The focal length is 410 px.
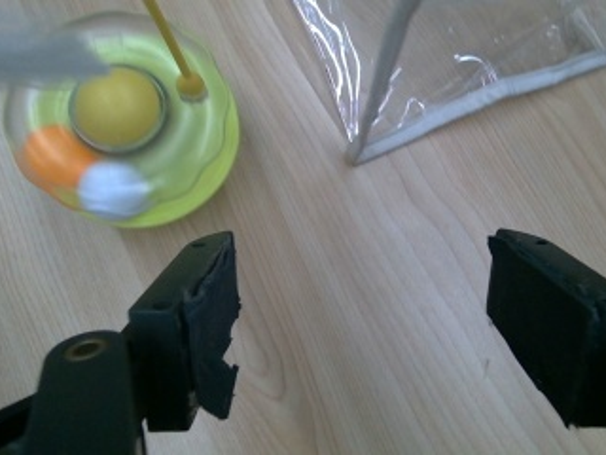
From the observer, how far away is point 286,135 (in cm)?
22.9

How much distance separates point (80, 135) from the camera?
6.51 inches

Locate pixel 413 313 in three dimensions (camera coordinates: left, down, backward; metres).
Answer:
(-0.059, 0.046, -0.215)

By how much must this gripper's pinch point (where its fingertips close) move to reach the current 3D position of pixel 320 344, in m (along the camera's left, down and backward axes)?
(0.007, 0.052, -0.096)

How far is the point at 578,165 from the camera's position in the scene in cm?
24.4

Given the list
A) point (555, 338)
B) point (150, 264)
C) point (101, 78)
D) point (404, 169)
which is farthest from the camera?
point (404, 169)

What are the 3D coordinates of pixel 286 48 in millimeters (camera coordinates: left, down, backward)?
(9, -104, -241)

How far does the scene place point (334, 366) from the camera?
20.6cm

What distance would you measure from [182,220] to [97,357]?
154 mm

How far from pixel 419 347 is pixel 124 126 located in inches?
6.76

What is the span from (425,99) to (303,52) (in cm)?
7.7

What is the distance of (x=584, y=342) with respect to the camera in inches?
2.58

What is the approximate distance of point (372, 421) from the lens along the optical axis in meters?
0.202

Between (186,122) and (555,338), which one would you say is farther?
(186,122)

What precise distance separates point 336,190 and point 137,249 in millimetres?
106

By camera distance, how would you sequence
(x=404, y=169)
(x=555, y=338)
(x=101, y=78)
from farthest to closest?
(x=404, y=169) > (x=101, y=78) > (x=555, y=338)

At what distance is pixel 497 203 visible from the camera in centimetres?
23.3

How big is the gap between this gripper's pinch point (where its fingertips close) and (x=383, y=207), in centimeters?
11.9

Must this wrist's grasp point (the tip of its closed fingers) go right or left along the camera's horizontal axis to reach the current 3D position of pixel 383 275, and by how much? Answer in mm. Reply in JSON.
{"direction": "right", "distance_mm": 27}

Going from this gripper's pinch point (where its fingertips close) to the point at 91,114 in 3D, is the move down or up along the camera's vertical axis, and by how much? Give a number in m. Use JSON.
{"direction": "up", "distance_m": 0.049}

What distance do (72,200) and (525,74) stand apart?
0.819 feet

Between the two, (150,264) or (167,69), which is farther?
(150,264)

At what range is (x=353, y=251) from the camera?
8.61 inches

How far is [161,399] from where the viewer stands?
7.1cm

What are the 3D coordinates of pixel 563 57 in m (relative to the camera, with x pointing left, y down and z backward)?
(-0.171, -0.112, -0.258)

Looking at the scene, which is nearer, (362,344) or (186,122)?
(186,122)

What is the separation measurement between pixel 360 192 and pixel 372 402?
10.9cm
